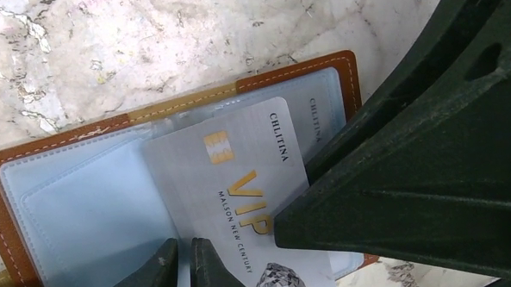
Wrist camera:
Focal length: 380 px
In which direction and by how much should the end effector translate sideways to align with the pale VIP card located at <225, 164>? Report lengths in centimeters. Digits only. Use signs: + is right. 1.6
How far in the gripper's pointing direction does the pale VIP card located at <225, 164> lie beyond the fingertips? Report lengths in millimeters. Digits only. 20
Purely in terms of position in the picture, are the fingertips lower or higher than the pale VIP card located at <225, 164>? lower
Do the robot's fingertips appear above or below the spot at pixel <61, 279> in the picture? above
